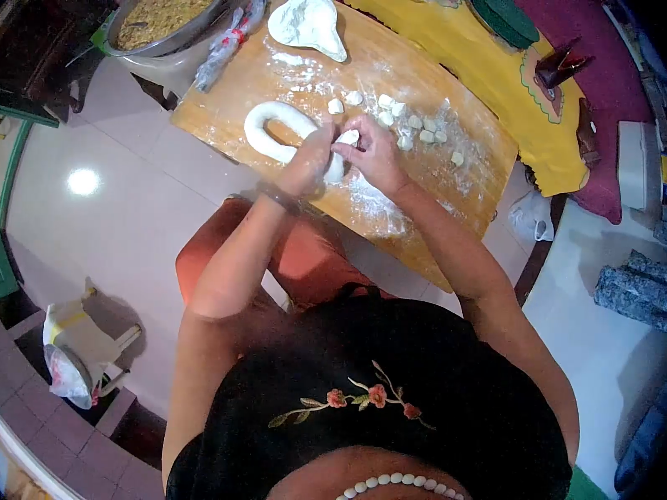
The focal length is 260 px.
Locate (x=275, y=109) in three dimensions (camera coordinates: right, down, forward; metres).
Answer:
(-0.096, -0.242, 0.389)

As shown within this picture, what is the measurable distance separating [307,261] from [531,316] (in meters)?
1.22

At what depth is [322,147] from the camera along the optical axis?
12.71 inches

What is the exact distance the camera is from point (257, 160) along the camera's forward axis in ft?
1.38

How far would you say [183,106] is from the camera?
372 mm

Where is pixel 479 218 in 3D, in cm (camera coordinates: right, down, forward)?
(33.5, -7.1, 52.2)

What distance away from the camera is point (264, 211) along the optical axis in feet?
1.05

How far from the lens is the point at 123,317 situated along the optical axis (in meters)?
0.78

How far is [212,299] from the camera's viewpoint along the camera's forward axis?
29.1cm

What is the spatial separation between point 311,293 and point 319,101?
0.35 m

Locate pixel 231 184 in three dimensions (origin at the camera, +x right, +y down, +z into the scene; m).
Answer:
(-0.353, -0.230, 0.828)

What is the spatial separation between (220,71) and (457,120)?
0.50 m

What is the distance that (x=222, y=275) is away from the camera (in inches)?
11.86

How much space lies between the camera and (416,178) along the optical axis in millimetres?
475

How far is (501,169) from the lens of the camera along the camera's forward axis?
52.0 centimetres

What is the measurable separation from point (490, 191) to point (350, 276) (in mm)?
394
